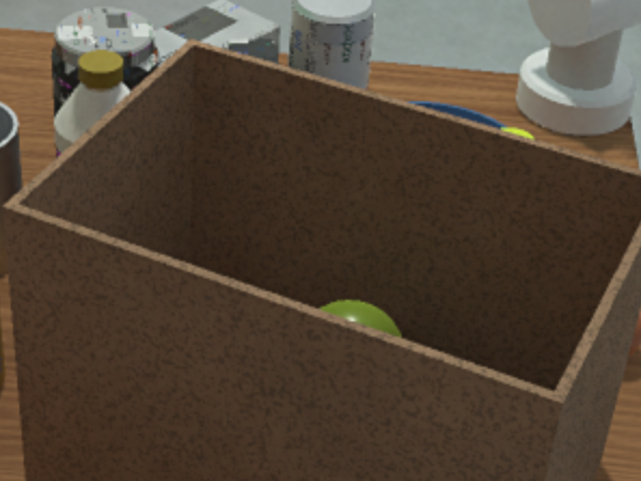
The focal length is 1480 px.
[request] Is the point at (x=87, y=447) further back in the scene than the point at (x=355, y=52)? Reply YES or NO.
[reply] NO
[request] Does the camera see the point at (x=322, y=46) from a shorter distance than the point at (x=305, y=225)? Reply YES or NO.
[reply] NO
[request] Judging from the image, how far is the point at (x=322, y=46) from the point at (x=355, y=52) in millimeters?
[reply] 27mm
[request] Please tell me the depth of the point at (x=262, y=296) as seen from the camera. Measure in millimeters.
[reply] 713mm
